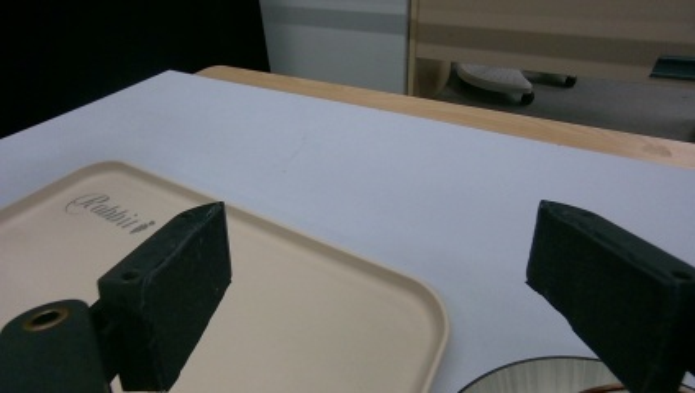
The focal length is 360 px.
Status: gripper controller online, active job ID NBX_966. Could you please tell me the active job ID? NBX_966
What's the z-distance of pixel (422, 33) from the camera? ~52.4 inches
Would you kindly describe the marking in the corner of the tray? It has the word "Rabbit" in decorative grey script, with a small dark motif beside it.
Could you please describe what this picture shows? Two dark gripper fingers reach over a white-topped table holding a beige tray and part of a round item with a dark rim, with a wooden edge and the floor visible behind.
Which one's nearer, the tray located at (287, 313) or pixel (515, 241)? the tray located at (287, 313)
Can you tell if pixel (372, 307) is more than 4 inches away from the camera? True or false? true
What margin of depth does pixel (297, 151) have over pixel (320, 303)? ~5.9 inches
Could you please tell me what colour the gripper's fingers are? Black or very dark grey
